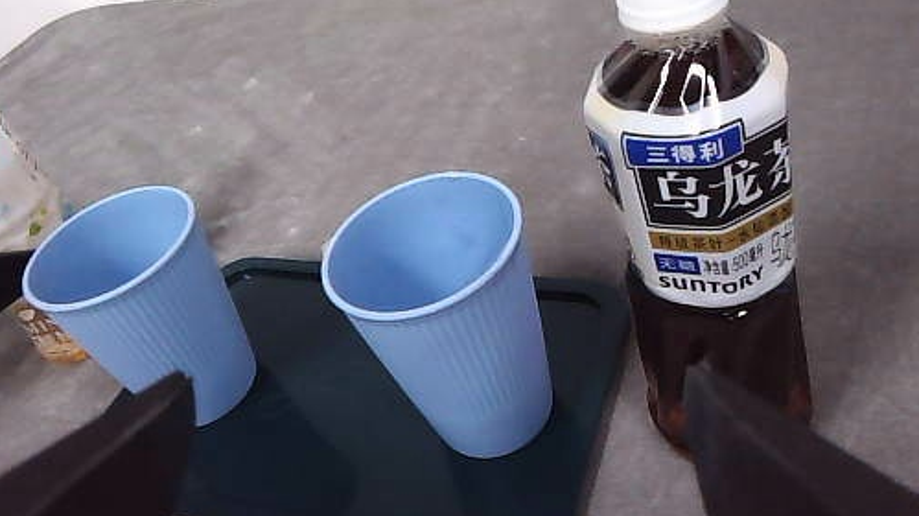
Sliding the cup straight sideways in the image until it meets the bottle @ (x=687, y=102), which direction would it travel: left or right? right
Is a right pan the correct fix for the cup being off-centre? no
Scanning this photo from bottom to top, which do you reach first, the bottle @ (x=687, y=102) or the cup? the cup
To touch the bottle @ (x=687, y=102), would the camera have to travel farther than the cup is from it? no
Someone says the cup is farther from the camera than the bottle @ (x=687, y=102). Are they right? yes
